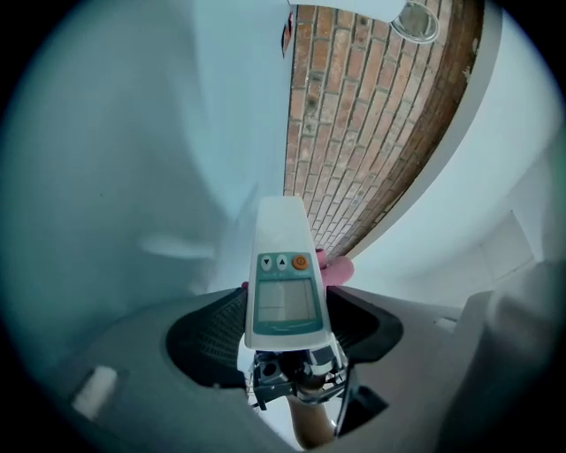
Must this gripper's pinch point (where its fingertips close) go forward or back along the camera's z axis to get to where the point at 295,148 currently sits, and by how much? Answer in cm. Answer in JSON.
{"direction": "forward", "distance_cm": 42.0}

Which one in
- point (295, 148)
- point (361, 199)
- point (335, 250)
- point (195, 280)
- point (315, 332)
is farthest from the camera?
point (335, 250)

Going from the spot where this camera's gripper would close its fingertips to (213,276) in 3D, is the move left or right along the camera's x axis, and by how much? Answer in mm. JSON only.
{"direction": "left", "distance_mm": 79}

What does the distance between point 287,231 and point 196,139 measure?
92mm

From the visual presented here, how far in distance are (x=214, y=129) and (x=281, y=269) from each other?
115 millimetres

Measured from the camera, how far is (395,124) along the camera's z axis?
366mm

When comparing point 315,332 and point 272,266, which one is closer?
point 315,332

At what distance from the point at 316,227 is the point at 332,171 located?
48.1 cm

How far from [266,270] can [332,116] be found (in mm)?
566

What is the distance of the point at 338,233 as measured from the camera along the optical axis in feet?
3.332

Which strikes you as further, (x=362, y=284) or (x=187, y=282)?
(x=362, y=284)

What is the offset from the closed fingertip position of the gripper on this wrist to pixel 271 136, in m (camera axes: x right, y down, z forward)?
(-0.039, -0.236, 0.143)

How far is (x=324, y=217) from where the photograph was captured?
882mm

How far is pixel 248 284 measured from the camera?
0.286 ft

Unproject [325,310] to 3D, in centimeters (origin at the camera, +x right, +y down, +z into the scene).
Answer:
(2.6, 5.7, 7.7)

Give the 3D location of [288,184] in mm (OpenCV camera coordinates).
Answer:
(15, -207, 696)

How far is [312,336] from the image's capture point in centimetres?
6.5

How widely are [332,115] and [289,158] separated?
0.257 metres

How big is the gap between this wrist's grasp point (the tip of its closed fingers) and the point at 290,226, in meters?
0.050

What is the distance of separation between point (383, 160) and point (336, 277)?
0.652 meters

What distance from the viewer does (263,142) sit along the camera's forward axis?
8.22 inches

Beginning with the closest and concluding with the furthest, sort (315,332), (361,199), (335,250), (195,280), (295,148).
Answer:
(315,332) < (195,280) < (295,148) < (361,199) < (335,250)

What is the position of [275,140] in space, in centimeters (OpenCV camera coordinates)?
(-2.6, -20.8, 30.3)

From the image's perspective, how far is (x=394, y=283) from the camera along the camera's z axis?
150.4 centimetres

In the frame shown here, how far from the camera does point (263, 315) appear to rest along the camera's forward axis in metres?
0.074

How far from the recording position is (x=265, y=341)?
0.064 meters
